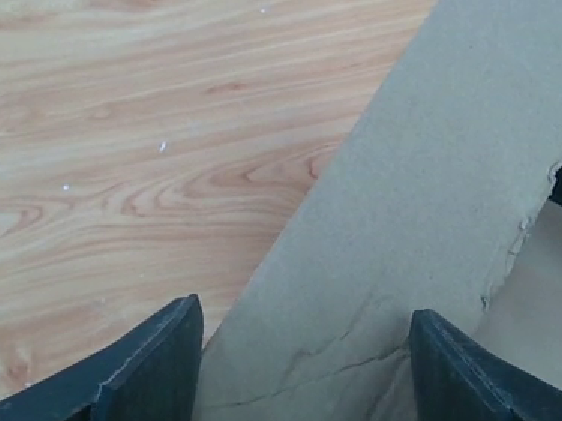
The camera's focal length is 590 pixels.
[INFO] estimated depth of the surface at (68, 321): 13.1 inches.
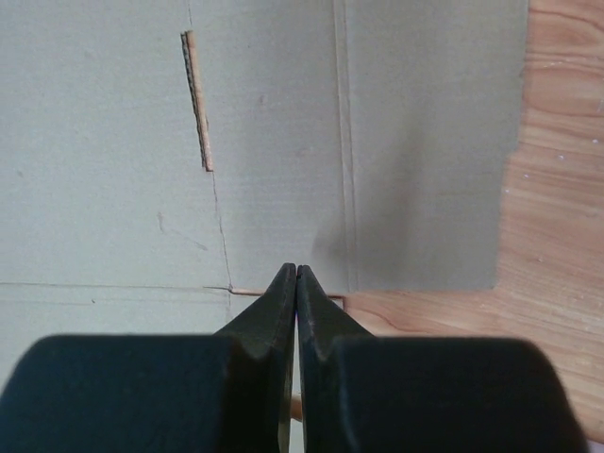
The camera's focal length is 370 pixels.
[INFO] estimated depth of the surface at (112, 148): 7.1 inches.
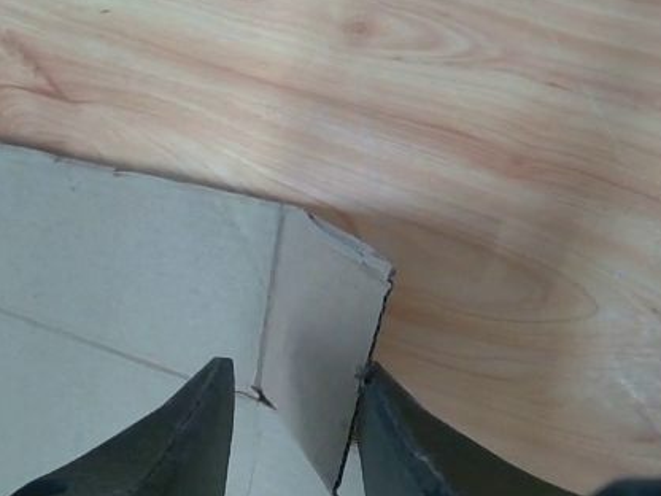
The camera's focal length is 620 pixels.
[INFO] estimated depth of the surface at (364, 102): 6.6 inches.
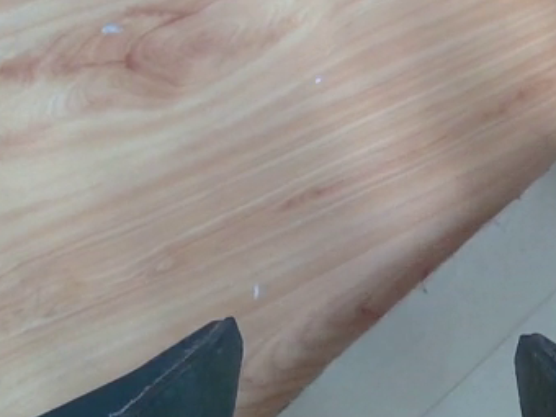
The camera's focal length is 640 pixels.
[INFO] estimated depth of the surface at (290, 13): 15.0 inches.
